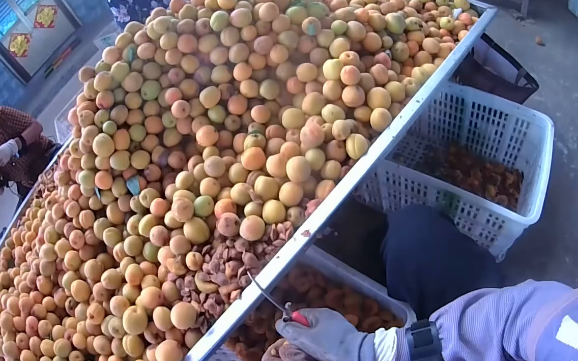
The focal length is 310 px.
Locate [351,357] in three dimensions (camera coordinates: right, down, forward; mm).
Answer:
(69, 199, 308)

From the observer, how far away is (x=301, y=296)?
74.2 cm

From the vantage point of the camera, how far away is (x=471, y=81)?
2.641 feet

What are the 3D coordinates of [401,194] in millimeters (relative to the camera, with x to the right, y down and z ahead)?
(296, 35, 791)

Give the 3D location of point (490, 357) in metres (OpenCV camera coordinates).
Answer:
(0.214, 0.183, 0.241)

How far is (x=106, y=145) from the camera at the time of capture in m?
0.57

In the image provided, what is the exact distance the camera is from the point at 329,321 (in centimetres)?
36.3

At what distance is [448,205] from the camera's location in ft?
2.26

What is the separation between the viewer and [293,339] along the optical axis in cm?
34.3

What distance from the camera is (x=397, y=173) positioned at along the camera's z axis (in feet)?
2.42

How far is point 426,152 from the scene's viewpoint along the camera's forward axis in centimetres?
101.5

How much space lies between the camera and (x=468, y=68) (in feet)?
2.69

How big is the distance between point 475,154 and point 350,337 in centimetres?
82.6
